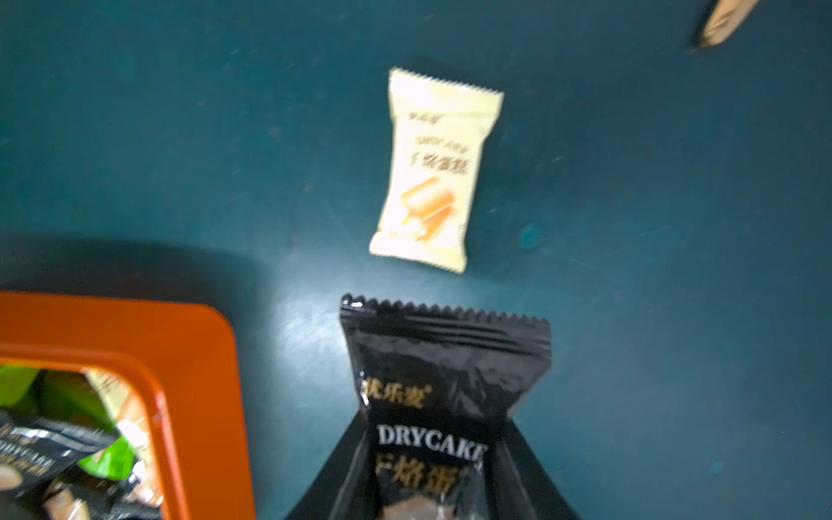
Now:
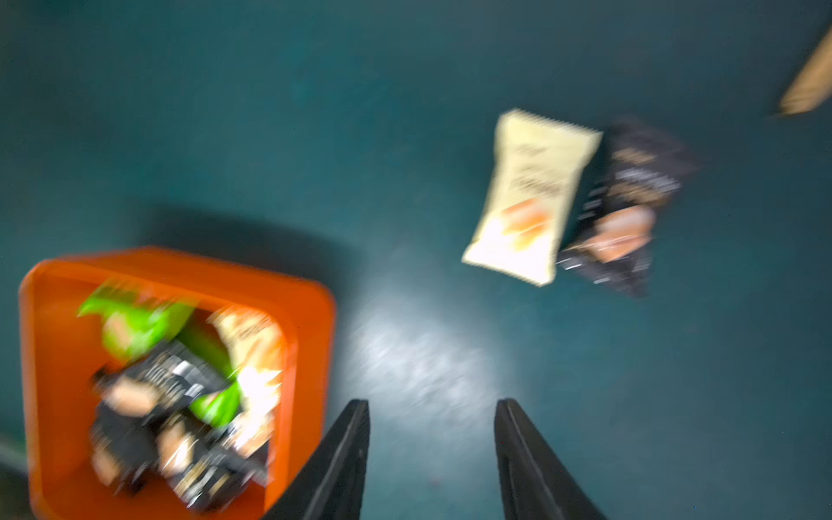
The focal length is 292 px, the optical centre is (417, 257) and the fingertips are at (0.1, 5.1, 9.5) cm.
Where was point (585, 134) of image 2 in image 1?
[485, 96]
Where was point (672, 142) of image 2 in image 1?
[580, 95]
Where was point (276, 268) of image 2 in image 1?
[151, 293]
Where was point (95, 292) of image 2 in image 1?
out of view
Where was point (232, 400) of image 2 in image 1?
[124, 451]
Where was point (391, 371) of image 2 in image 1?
[316, 382]
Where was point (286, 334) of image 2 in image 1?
[140, 388]
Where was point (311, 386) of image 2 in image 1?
[212, 423]
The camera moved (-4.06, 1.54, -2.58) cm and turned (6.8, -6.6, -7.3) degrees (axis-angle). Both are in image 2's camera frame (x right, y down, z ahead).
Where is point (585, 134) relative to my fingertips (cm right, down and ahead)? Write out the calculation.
Match in image 1: (485, 96)
Lens distortion: small
Corrected for the turn = (485, 96) rotated by (-6.8, 6.6, 7.3) degrees = (534, 145)
Disparity in x = 534 - 585 = -51 px
Pixels from centre = 534 - 417 = 117 px
Depth = (focal length * move right - pixels from centre * move ahead) / disparity = (292 * (-4.06) - 117 * (-2.58)) / (-51) = (-1185.52 - (-301.86)) / (-51) = -883.66 / (-51) = 17.3 cm
Right of the camera: about 9.9 cm
Down from the camera: about -6.8 cm
Offset = (right, down, depth) - fingertips = (9.9, -6.8, 17.3) - (0.1, 5.1, 9.5) = (9.8, -11.9, 7.8) cm
Between the fingers? no
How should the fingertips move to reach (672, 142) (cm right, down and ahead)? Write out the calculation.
Match in image 1: (580, 95)
Lens distortion: small
Corrected for the turn = (580, 95) rotated by (-6.8, 6.6, 7.3) degrees = (635, 151)
Disparity in x = 635 - 672 = -37 px
Pixels from centre = 635 - 417 = 218 px
Depth = (focal length * move right - pixels from centre * move ahead) / disparity = (292 * (-4.06) - 218 * (-2.58)) / (-37) = (-1185.52 - (-562.44)) / (-37) = -623.08 / (-37) = 16.8 cm
Right of the camera: about 14.7 cm
Down from the camera: about -6.2 cm
Offset = (right, down, depth) - fingertips = (14.7, -6.2, 16.8) - (0.1, 5.1, 9.5) = (14.6, -11.3, 7.3) cm
Between the fingers? no
